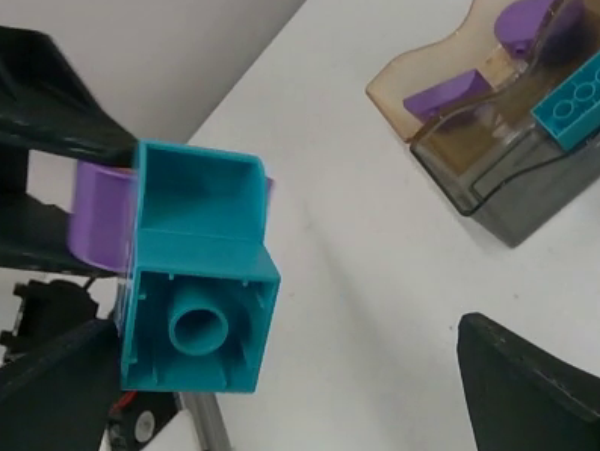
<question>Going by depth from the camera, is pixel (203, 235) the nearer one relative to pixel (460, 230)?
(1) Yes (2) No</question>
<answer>(1)</answer>
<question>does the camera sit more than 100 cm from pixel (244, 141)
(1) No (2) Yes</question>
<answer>(1)</answer>
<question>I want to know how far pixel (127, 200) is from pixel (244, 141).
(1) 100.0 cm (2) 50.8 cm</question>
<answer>(2)</answer>
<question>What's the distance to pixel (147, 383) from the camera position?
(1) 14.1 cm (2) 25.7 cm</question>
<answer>(1)</answer>
